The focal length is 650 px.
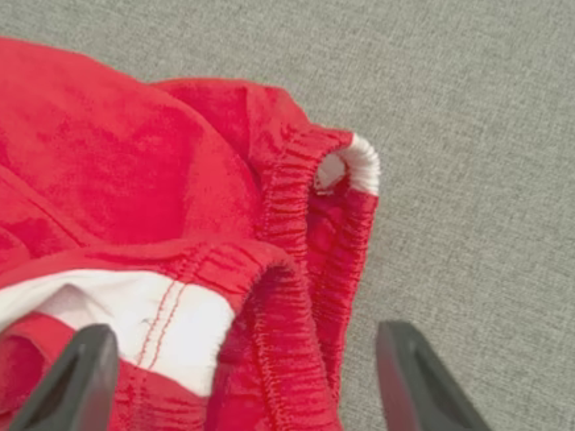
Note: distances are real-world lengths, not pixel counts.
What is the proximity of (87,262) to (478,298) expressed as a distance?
0.138m

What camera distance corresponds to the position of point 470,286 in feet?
0.760

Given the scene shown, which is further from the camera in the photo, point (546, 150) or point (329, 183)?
point (546, 150)

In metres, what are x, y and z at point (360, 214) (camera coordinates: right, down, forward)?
(0.022, 0.000, 0.206)

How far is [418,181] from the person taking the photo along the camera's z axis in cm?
24.9

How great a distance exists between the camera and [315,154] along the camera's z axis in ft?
0.623

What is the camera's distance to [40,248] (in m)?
0.199

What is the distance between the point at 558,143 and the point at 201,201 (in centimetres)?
14.2

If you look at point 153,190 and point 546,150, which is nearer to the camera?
point 153,190

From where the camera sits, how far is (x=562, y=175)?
25.5cm

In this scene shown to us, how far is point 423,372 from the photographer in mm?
97

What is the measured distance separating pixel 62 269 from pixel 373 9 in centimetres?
19.1

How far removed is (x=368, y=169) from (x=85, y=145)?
10.0 cm

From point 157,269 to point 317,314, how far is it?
0.228 ft

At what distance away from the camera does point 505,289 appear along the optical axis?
232mm

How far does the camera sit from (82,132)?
0.230 metres

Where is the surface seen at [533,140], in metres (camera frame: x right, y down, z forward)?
(0.093, -0.028, 0.262)

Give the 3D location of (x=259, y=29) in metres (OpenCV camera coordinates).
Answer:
(-0.013, -0.076, 0.279)

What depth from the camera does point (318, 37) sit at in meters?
0.279

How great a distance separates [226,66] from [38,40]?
79mm
